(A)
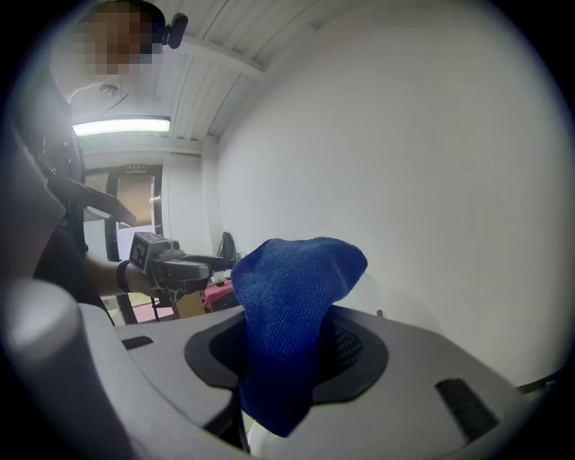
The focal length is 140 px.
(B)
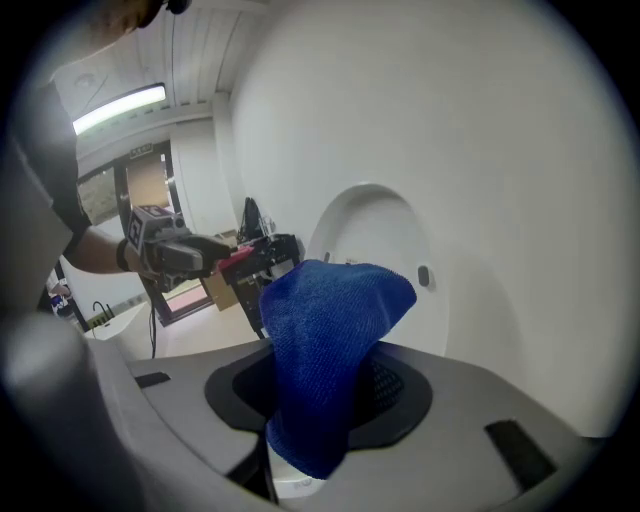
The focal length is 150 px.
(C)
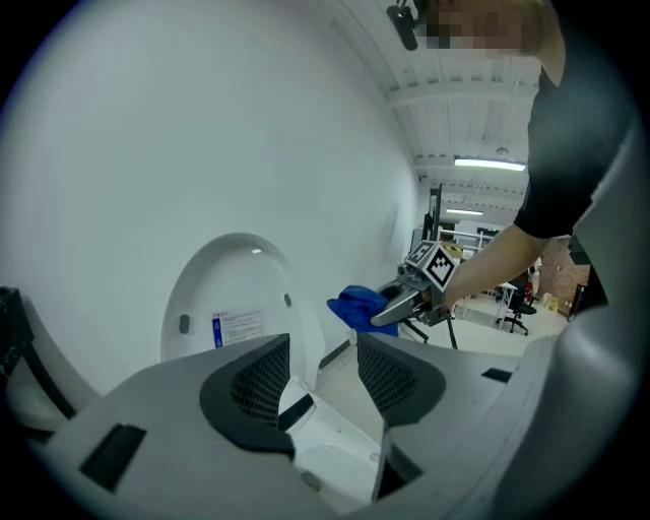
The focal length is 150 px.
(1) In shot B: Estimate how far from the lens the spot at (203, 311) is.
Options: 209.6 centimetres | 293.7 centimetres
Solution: 209.6 centimetres
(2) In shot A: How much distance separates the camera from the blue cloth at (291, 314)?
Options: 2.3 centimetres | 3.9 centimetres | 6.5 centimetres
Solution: 6.5 centimetres
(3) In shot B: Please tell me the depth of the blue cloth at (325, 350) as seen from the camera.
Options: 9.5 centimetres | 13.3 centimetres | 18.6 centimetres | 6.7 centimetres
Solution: 6.7 centimetres
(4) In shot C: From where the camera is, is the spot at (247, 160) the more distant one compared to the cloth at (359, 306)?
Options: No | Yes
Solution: Yes
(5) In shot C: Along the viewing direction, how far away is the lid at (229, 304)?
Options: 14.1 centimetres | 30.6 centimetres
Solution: 30.6 centimetres
